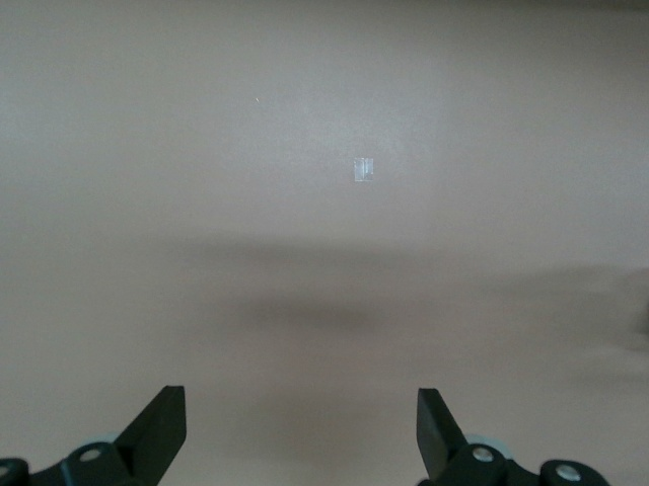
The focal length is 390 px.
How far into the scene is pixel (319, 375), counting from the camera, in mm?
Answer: ~558 millimetres
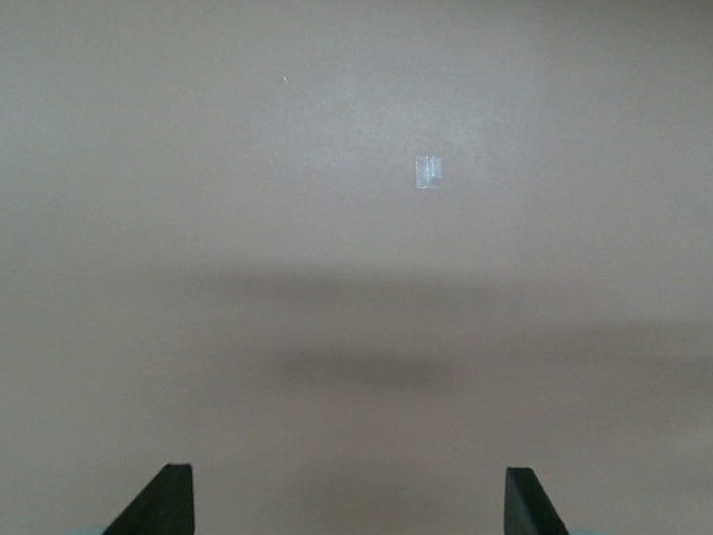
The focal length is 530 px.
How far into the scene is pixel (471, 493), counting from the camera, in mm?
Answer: ~558 millimetres
